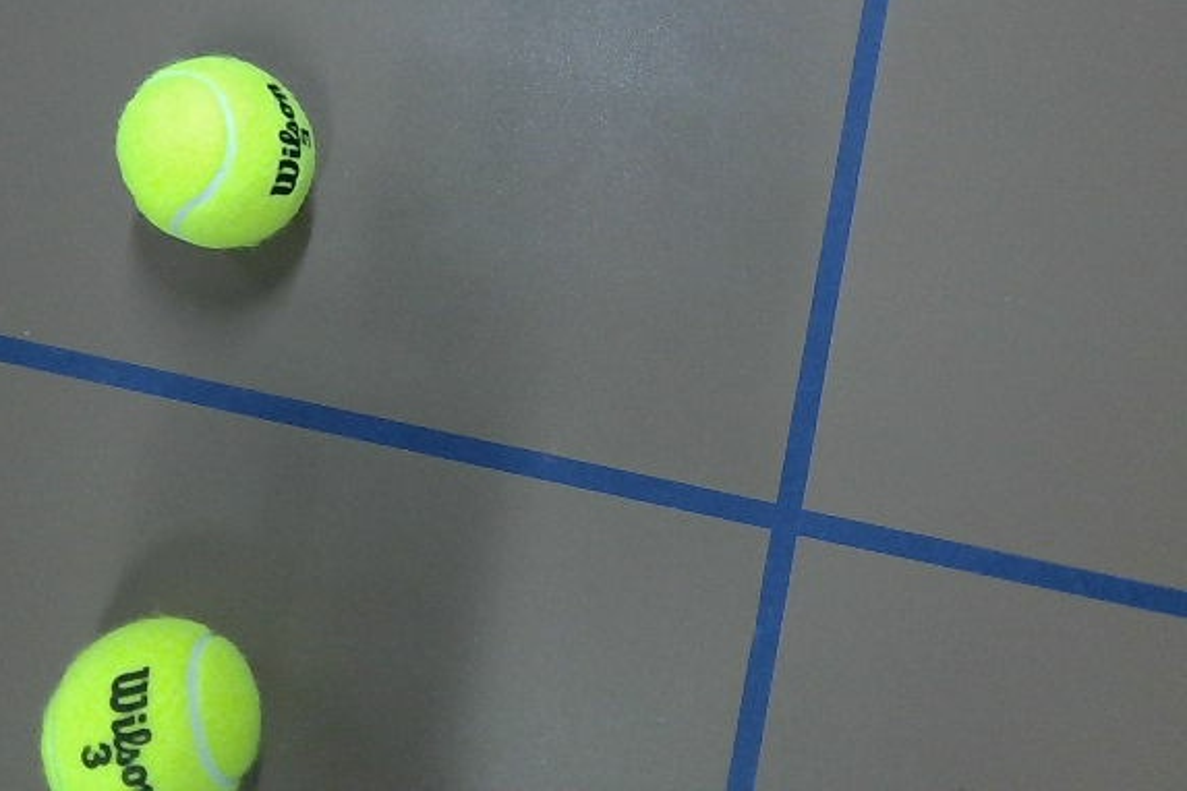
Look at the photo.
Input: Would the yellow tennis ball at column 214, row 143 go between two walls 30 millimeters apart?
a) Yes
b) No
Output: b)
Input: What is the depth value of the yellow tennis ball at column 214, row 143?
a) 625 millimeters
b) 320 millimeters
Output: b)
